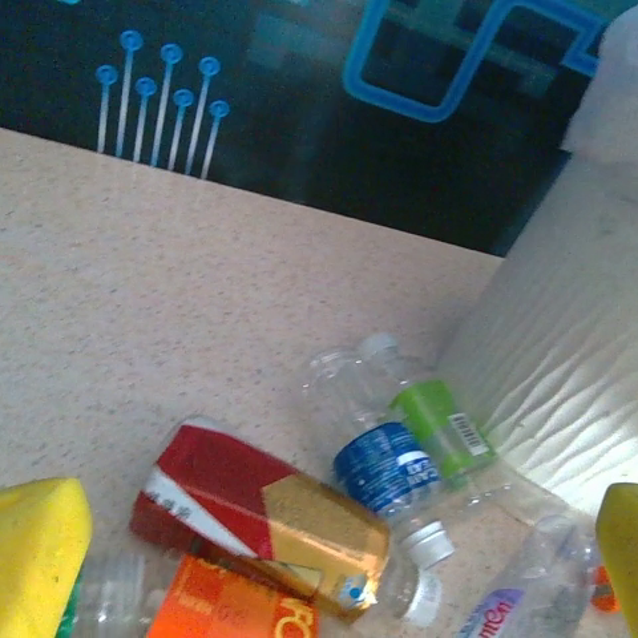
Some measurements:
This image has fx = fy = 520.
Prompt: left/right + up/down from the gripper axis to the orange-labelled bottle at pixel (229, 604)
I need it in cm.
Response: 5.3 left / 16.1 down

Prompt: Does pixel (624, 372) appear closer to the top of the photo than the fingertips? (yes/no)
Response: yes

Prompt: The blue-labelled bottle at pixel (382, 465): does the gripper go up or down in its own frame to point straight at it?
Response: down

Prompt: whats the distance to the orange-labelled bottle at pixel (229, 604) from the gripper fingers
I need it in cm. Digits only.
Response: 19.1

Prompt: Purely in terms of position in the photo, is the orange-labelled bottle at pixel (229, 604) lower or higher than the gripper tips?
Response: lower

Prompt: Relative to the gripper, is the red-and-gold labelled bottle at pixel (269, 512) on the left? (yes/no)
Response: yes

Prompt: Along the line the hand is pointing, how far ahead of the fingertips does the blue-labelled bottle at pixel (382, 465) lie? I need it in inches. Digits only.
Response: 7.4

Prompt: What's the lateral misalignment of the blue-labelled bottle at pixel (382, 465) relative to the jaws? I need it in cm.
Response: 2.6 right

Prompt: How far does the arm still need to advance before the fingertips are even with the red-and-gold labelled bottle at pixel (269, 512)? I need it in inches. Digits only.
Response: 5.2

